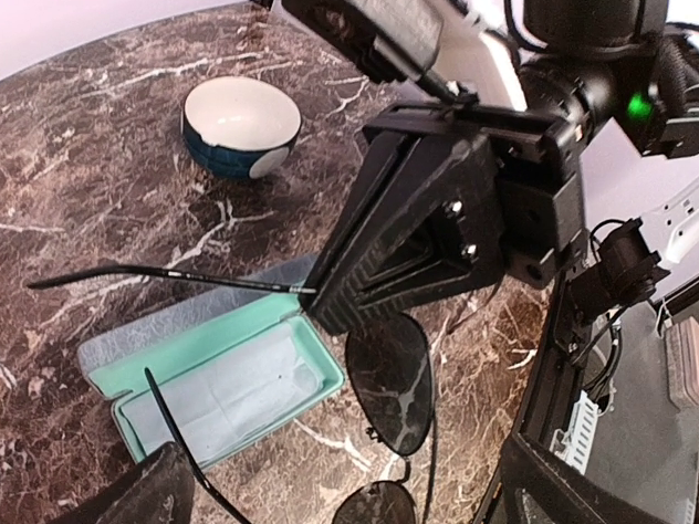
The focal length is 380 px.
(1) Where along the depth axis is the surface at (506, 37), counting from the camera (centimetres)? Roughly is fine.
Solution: I'd estimate 11 cm.
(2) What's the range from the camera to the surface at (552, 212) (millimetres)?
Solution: Its depth is about 117 mm.
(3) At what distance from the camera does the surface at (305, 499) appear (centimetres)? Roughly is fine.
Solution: That's 23 cm.
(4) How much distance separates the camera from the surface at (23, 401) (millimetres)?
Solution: 181 mm or so.
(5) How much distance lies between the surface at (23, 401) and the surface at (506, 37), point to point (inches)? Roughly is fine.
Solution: 13 in or so.
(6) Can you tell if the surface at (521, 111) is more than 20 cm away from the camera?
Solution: no
